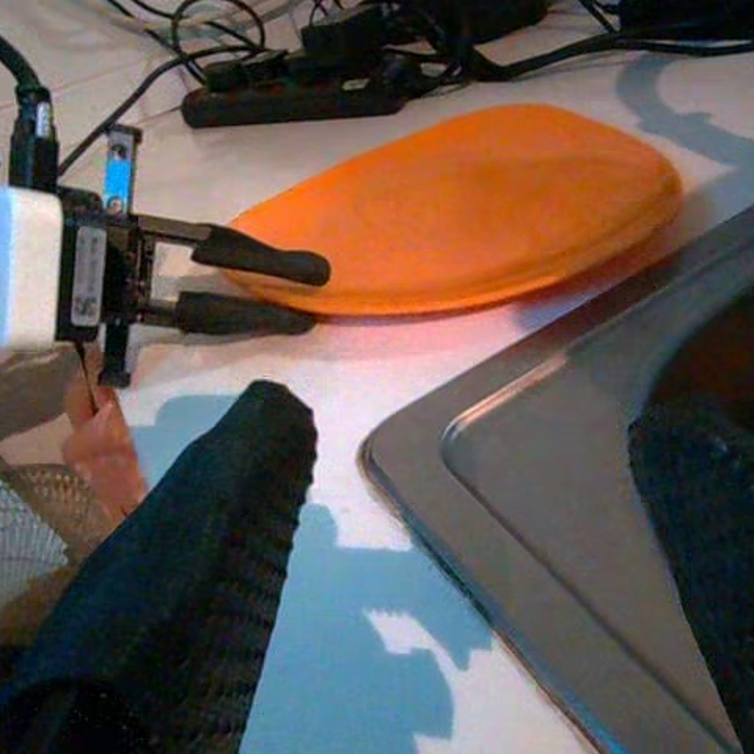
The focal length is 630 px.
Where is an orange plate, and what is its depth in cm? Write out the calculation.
Position in the image: (497, 203)
Opposite edges: (239, 281), (658, 154)
Size in pixels = sqrt((658 - 239)^2 + (281 - 154)^2) = 438 px
Physical size: about 21.9 cm
Depth = focal length * physical size / size in pixels = 630 * 21.9 / 438 = 31.5 cm
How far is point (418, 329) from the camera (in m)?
0.278
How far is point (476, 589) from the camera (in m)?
0.167
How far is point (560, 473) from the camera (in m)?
0.192
